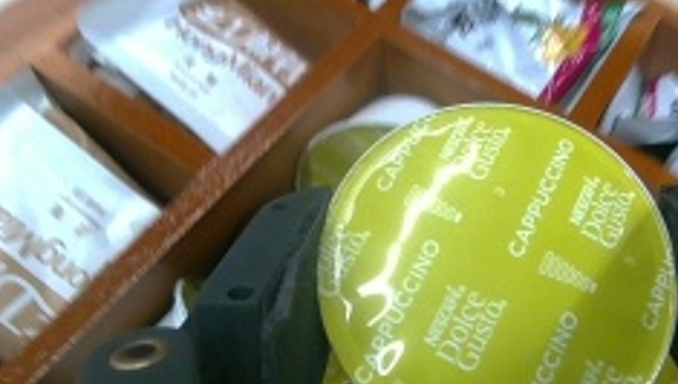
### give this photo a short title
cappuccino pod over a wooden box

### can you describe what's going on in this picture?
a shiny yellow-green dolce gusto cappuccino pod is up close, next to dark gripper parts. behind it is a brown wooden box split into compartments. some of the compartments hold white and silvery packets.

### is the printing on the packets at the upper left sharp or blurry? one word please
blurry

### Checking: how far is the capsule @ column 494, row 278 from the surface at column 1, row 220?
12.5 centimetres.

